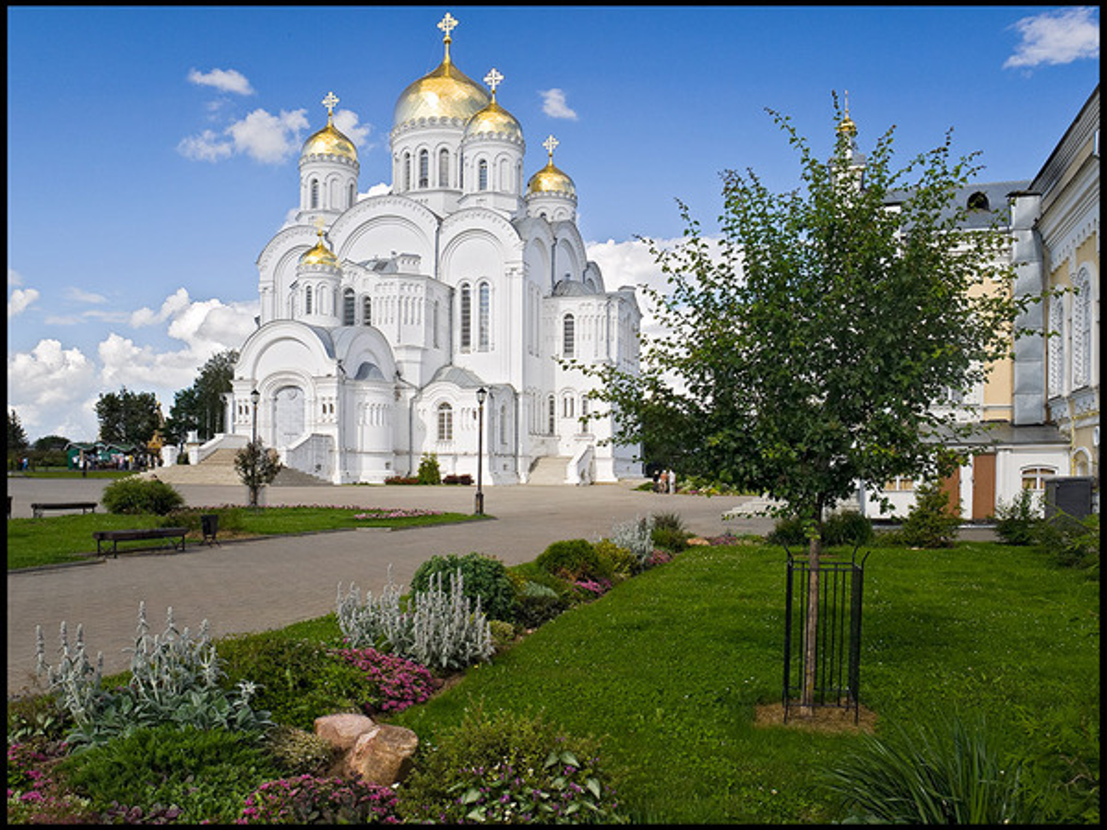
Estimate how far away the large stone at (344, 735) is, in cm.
552.0
